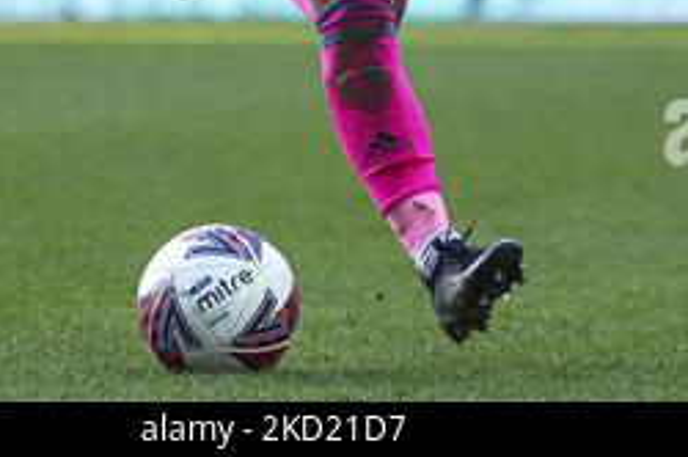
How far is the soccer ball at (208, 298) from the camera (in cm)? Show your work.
Endpoints: (136, 300), (299, 300)
Physical size ≈ 29.5 cm
Size in pixels = 299 − 136 = 163 px
Focal length ≈ 5530 px
Depth = focal length × physical size ÷ size in pixels = 5530 × 29.5 ÷ 163 = 1000.8 cm
